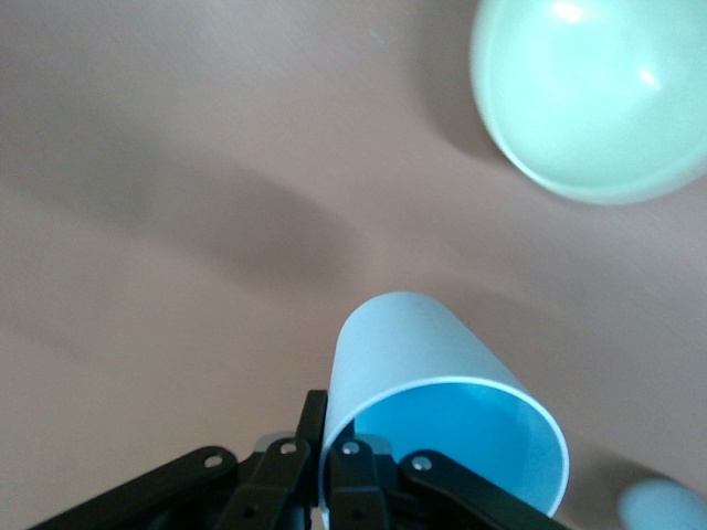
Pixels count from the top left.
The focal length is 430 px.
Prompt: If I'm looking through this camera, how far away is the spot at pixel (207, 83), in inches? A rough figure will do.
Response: 10 in.

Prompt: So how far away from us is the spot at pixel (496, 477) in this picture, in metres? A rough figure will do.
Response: 0.15 m.

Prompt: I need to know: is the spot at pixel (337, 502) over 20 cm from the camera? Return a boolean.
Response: False

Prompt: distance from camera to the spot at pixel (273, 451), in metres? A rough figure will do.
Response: 0.12 m.

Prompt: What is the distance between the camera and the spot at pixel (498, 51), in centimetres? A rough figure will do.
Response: 23 cm.

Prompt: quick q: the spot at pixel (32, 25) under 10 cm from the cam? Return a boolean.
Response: False

